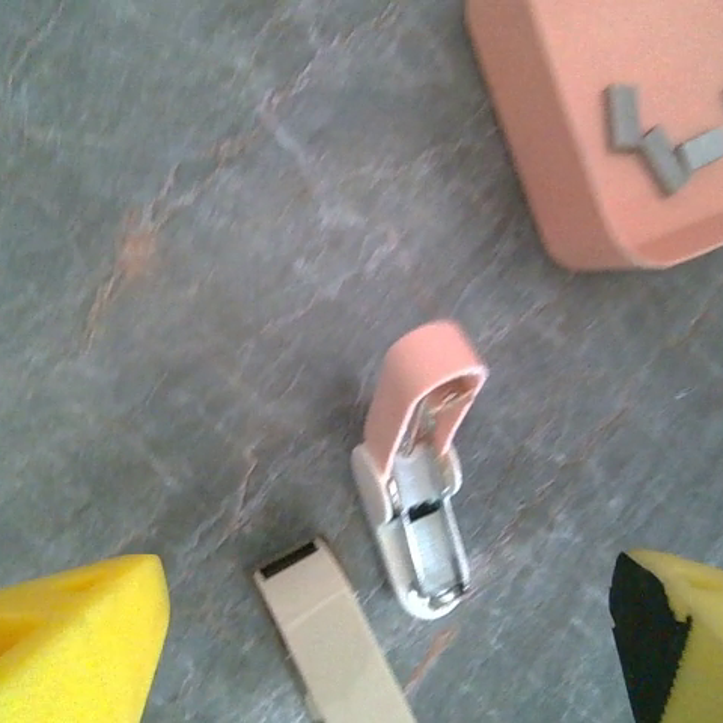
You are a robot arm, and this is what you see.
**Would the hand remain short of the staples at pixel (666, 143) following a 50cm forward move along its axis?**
No

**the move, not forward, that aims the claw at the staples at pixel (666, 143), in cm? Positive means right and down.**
(11.5, -4.7)

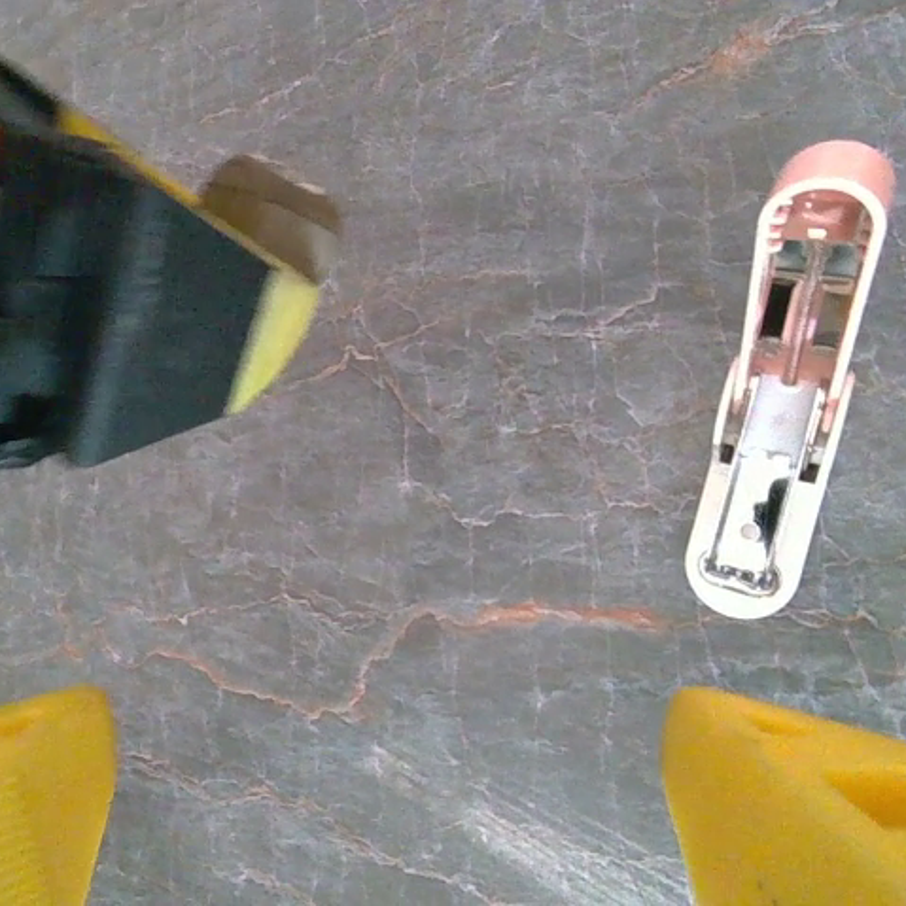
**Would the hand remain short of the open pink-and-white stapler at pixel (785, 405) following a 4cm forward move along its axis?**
Yes

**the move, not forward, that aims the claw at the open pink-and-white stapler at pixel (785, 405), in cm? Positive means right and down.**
(9.7, -0.3)

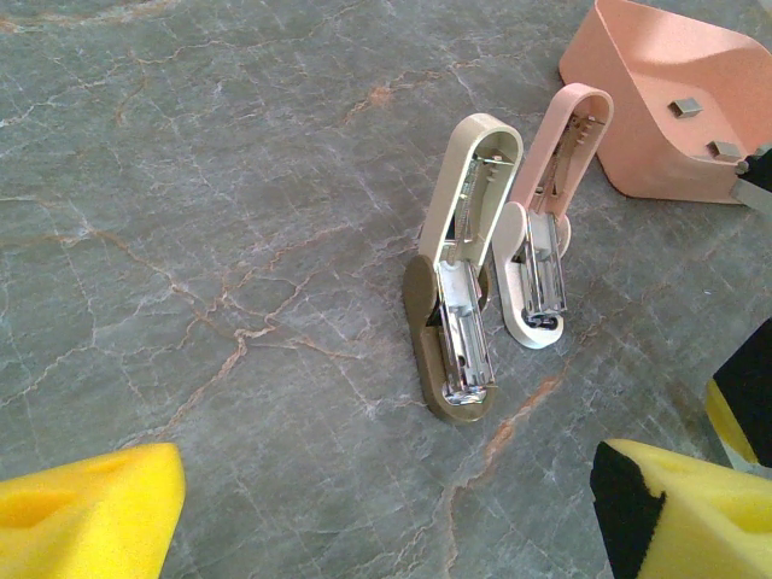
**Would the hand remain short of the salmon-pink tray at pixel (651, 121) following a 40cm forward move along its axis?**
No

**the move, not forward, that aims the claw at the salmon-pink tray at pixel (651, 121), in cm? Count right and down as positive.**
(14.1, -4.4)

